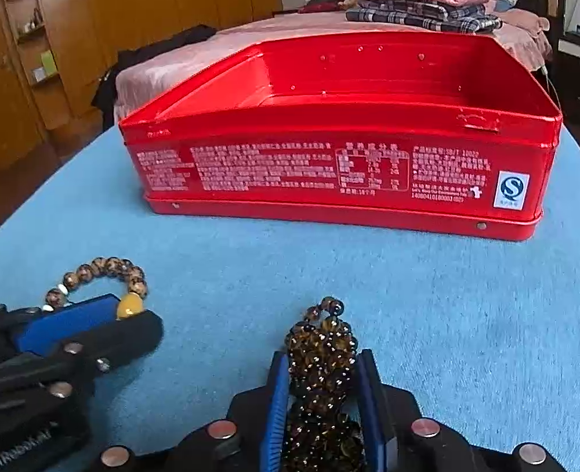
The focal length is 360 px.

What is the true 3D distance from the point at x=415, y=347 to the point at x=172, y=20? 3417 millimetres
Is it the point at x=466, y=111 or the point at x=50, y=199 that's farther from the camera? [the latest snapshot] the point at x=50, y=199
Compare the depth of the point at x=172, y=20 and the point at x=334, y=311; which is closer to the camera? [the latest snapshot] the point at x=334, y=311
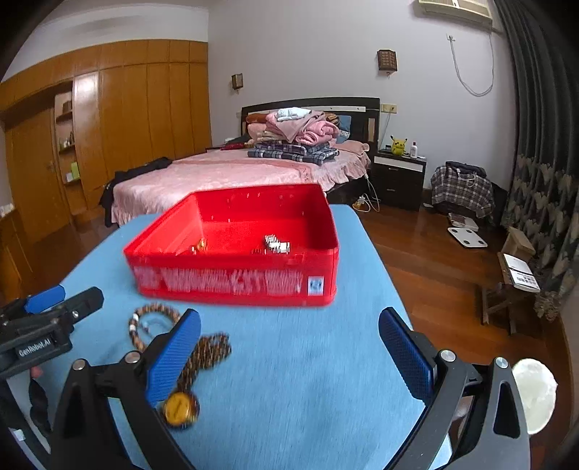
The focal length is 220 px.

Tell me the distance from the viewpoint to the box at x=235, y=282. 207 millimetres
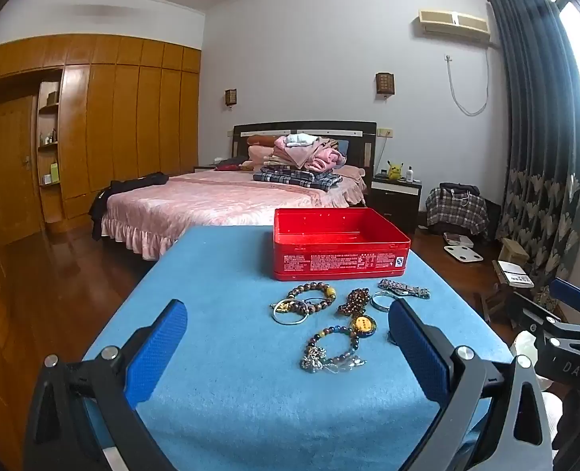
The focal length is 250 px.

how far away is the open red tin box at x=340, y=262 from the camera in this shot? 394 millimetres
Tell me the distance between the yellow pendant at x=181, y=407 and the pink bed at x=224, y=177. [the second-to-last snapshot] 983 millimetres
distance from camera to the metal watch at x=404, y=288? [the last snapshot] 362 millimetres
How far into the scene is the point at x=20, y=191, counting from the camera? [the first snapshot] 2011 millimetres
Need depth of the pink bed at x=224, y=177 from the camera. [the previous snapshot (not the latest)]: 970 millimetres
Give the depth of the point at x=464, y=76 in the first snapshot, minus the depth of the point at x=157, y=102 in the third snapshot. -2427 millimetres
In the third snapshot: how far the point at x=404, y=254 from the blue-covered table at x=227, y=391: 350 millimetres
